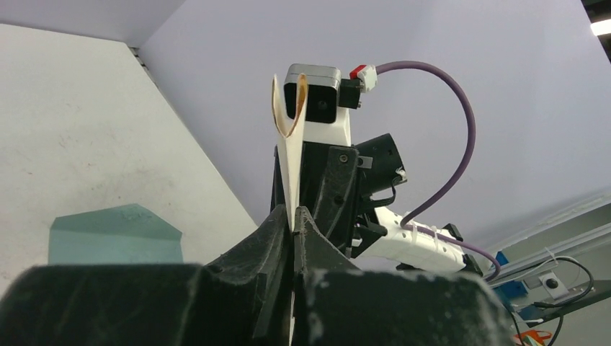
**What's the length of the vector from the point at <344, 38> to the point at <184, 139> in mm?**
~476 millimetres

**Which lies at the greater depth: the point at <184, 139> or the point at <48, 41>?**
The farther one is the point at <184, 139>.

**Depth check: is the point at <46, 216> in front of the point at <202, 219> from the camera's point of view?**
yes

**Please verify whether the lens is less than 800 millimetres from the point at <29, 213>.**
yes

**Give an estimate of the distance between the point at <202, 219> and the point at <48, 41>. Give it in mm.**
Around 464 millimetres, point to point.

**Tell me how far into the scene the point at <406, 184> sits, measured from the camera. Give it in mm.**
Its depth is about 851 millimetres.

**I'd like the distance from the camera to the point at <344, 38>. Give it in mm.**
765 millimetres, roughly.

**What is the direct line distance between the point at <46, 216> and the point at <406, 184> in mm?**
That's roughly 767 millimetres.

